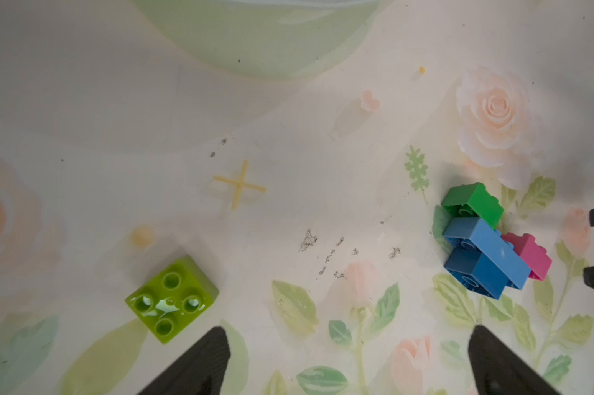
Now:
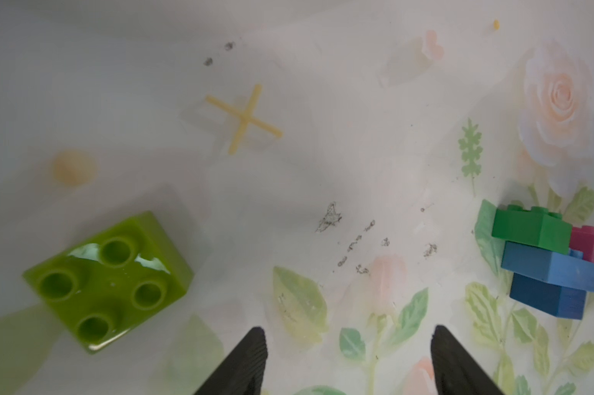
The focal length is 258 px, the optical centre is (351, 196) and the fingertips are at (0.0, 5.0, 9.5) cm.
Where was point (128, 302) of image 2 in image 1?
[180, 310]
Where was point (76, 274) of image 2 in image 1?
[152, 296]
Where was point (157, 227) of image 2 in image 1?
[192, 263]
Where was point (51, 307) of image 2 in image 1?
[141, 318]
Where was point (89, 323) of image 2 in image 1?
[161, 325]
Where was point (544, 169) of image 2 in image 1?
[492, 170]
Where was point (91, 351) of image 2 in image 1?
[164, 342]
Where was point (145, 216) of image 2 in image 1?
[185, 257]
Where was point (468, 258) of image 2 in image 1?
[430, 254]
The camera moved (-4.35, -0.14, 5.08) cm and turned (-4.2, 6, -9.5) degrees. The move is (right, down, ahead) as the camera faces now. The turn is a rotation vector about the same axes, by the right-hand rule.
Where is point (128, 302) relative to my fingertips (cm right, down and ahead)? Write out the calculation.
Match in image 1: (180, 310)
Lens distortion: small, but non-square pixels can throw off triangulation
Depth ≈ 8.6 cm
Right of the camera ≈ -7.4 cm
Down from the camera ≈ 3.3 cm
From the fingertips = (right, down, depth) - fingertips = (-7.4, 3.3, 8.6) - (0.0, 5.0, 9.5) = (-7.4, -1.7, -0.9) cm
Would the fingertips close on that exact spot? no
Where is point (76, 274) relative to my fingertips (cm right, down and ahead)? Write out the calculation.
Match in image 1: (152, 296)
Lens distortion: small, but non-square pixels can throw off triangulation
Depth ≈ 7.8 cm
Right of the camera ≈ -8.3 cm
Down from the camera ≈ 2.2 cm
From the fingertips = (right, down, depth) - fingertips = (-8.3, 2.2, 7.8) - (0.0, 5.0, 9.5) = (-8.3, -2.8, -1.7) cm
Would the fingertips close on that exact spot? no
